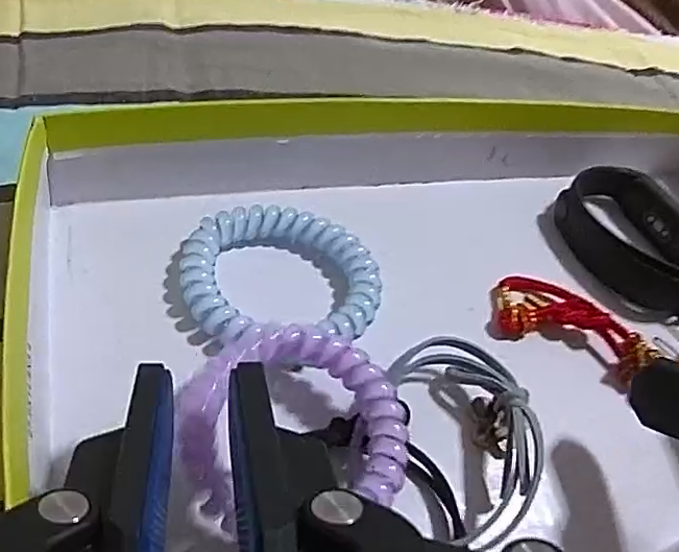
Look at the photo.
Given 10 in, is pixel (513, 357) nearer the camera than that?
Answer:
yes
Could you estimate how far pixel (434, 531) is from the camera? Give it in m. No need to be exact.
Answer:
0.14 m
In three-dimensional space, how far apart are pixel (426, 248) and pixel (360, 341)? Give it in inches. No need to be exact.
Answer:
2 in
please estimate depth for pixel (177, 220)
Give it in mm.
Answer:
187 mm
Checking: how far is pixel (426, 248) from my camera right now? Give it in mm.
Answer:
203 mm
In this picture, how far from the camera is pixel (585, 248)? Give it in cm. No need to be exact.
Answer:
21 cm
